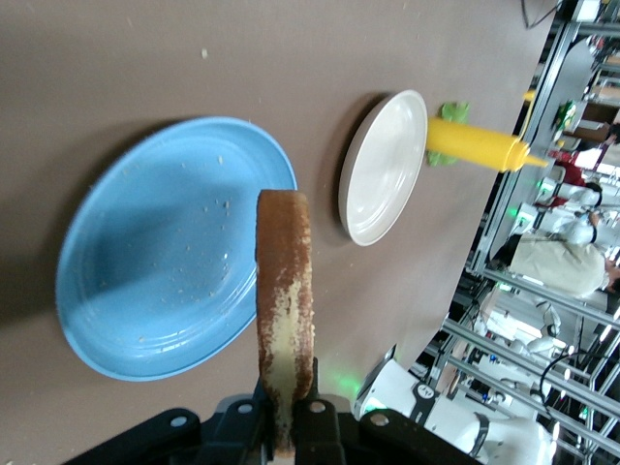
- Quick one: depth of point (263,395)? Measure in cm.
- Roughly 12.8 centimeters
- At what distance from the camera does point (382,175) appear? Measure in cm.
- Roughly 51.7 centimeters
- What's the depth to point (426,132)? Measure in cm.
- Roughly 57.2 centimeters
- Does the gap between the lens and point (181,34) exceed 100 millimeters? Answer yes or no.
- Yes
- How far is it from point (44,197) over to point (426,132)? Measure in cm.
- Roughly 50.9 centimeters
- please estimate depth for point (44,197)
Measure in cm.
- Roughly 19.8 centimeters
